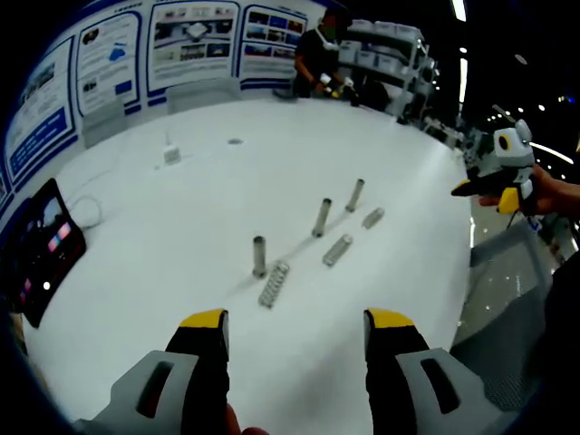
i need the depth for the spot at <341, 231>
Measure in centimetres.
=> 27.1 centimetres.
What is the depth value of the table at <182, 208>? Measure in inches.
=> 10.3 inches.
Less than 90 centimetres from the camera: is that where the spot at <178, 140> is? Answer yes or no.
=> Yes.
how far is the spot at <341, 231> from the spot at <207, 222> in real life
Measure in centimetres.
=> 19.1 centimetres.
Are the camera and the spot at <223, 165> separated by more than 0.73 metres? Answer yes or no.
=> No.
